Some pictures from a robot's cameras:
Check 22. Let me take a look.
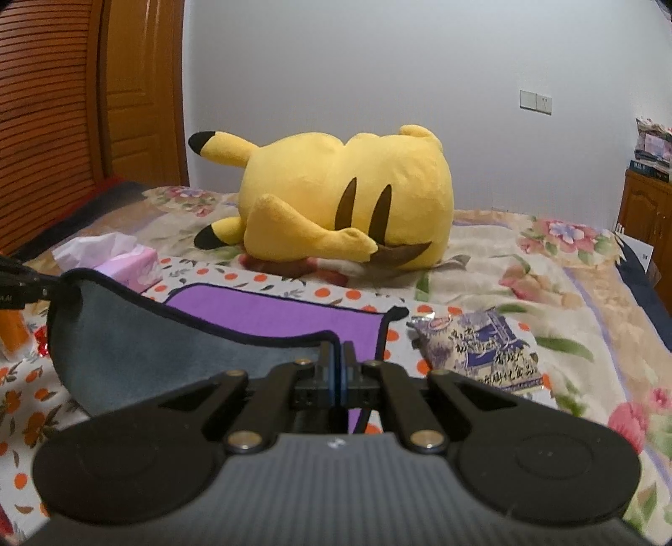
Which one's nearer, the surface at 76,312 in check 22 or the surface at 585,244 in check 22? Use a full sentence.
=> Of the surface at 76,312 in check 22 and the surface at 585,244 in check 22, nearest the camera position is the surface at 76,312 in check 22.
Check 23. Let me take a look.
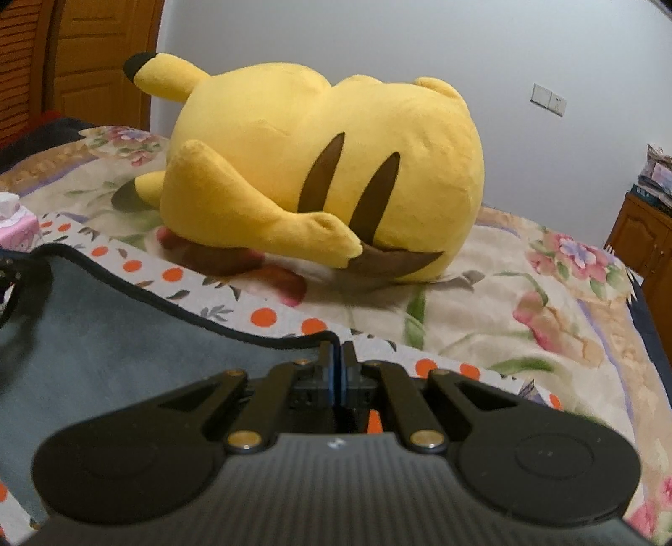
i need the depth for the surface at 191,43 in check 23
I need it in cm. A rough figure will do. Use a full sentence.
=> Along the camera's viewing axis, the surface at 191,43 in check 23 is 114 centimetres out.
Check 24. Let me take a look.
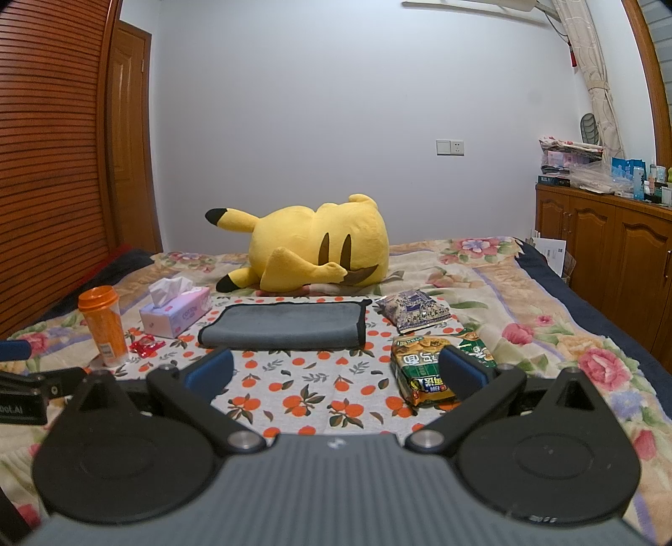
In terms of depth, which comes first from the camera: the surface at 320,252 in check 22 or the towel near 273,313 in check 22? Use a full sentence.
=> In the depth comparison of the surface at 320,252 in check 22 and the towel near 273,313 in check 22, the closer one is the towel near 273,313 in check 22.
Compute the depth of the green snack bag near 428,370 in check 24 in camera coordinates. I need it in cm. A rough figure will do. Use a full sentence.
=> The green snack bag near 428,370 in check 24 appears at a camera distance of 37 centimetres.
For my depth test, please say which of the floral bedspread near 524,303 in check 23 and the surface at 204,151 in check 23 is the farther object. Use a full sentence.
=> Of the floral bedspread near 524,303 in check 23 and the surface at 204,151 in check 23, the one farther from the camera is the floral bedspread near 524,303 in check 23.
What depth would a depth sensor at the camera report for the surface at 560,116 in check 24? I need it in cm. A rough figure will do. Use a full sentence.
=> As far as I can tell, the surface at 560,116 in check 24 is 146 centimetres from the camera.
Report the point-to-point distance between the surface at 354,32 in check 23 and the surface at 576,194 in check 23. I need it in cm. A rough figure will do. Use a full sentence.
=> Measured point to point, the surface at 354,32 in check 23 and the surface at 576,194 in check 23 are 123 centimetres apart.
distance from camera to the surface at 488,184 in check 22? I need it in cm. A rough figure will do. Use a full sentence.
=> The z-distance from the camera to the surface at 488,184 in check 22 is 134 centimetres.
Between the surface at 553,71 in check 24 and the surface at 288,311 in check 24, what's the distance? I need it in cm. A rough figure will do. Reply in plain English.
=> Straight-line distance, the surface at 553,71 in check 24 to the surface at 288,311 in check 24: 223 centimetres.
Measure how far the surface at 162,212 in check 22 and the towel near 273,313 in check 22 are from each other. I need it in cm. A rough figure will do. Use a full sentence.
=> Taking depth into account, the surface at 162,212 in check 22 and the towel near 273,313 in check 22 are 59 centimetres apart.
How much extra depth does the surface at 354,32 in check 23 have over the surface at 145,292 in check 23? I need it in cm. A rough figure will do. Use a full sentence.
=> The camera's distance to the surface at 354,32 in check 23 is greater than its distance to the surface at 145,292 in check 23 by 79 centimetres.
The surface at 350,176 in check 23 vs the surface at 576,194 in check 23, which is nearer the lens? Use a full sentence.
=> Checking the surface at 350,176 in check 23 against the surface at 576,194 in check 23, the one with less depth is the surface at 350,176 in check 23.
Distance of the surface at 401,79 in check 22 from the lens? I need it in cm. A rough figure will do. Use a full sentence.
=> Looking through the camera, the surface at 401,79 in check 22 is about 124 centimetres away.
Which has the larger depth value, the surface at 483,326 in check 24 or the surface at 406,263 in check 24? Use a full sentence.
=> Of the two, the surface at 483,326 in check 24 and the surface at 406,263 in check 24, the farther is the surface at 406,263 in check 24.
